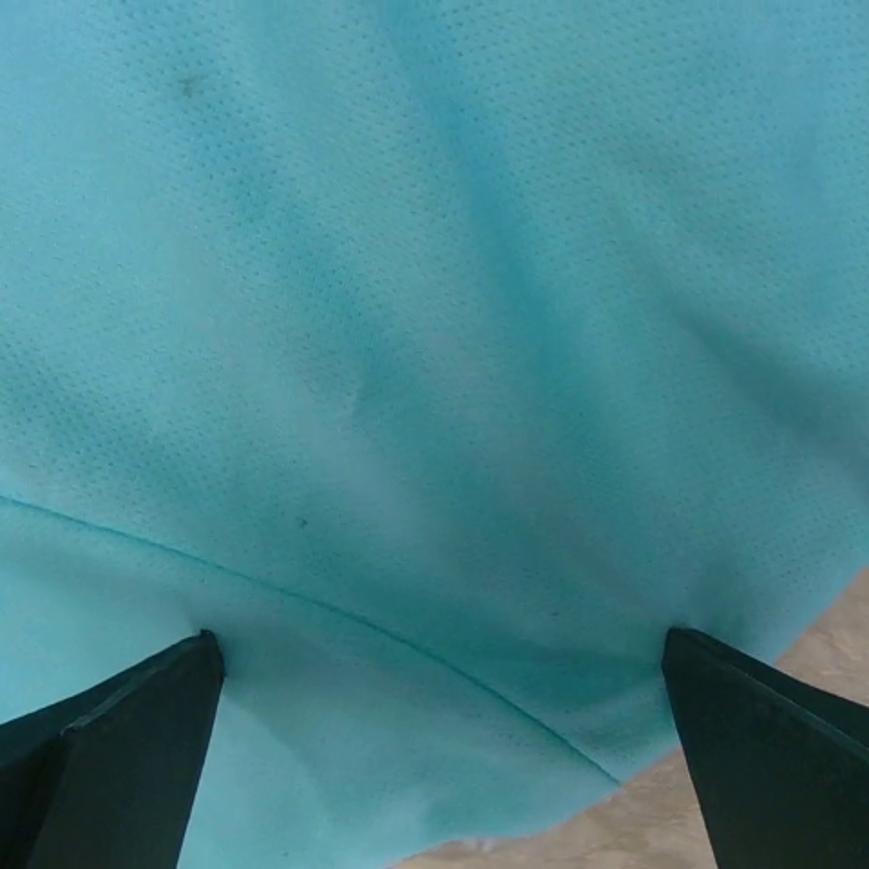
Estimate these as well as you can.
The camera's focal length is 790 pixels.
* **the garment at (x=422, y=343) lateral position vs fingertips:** 0.1 inches to the left
